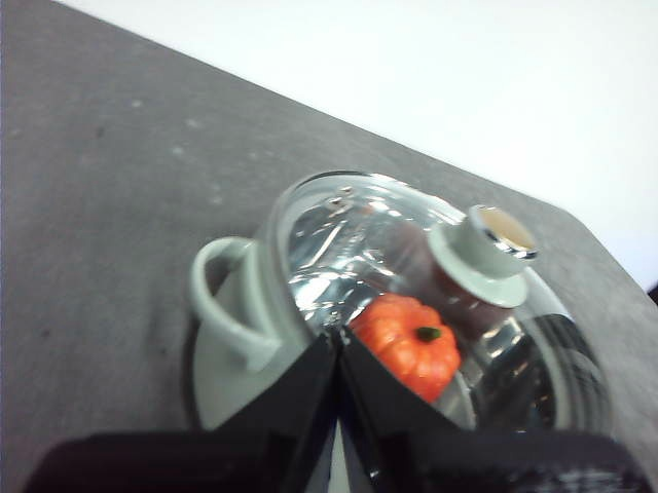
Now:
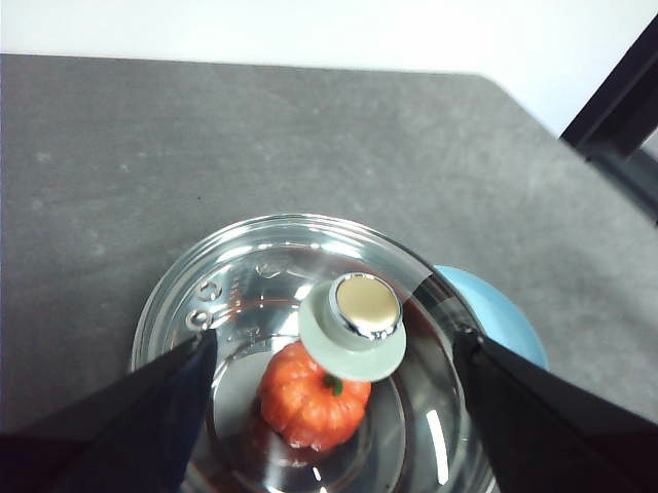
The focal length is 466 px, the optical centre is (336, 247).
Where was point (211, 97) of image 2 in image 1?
[333, 139]
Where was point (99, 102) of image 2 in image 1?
[246, 109]
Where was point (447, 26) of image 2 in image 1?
[548, 155]
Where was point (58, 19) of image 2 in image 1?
[237, 40]
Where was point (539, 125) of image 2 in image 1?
[621, 269]
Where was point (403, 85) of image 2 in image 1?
[496, 193]
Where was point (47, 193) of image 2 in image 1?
[189, 147]
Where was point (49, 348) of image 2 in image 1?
[155, 248]
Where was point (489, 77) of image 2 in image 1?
[575, 217]
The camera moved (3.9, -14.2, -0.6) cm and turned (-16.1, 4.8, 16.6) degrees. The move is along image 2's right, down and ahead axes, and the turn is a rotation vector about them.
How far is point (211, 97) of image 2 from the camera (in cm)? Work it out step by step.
Same point in image 1: (333, 139)
Lens distortion: small
With the camera's turn undone = (333, 139) rotated by (16.1, -4.8, -16.6) degrees = (237, 0)
Disparity in y = 0 - 97 = -97 px
Pixels from centre = 0 - 247 = -247 px
Depth = (focal length * move down - pixels from centre * move ahead) / disparity = (466 * (-14.2) - (-247) * (-0.6)) / (-97) = (-6617.2 - 148.2) / (-97) = -6765.4 / (-97) = 69.7 cm
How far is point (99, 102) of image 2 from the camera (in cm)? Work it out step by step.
Same point in image 1: (246, 109)
Lens distortion: small
With the camera's turn undone = (246, 109) rotated by (16.1, -4.8, -16.6) degrees = (128, -10)
Disparity in y = -10 - 102 = -112 px
Pixels from centre = -10 - 247 = -257 px
Depth = (focal length * move down - pixels from centre * move ahead) / disparity = (466 * (-14.2) - (-257) * (-0.6)) / (-112) = (-6617.2 - 154.2) / (-112) = -6771.4 / (-112) = 60.5 cm
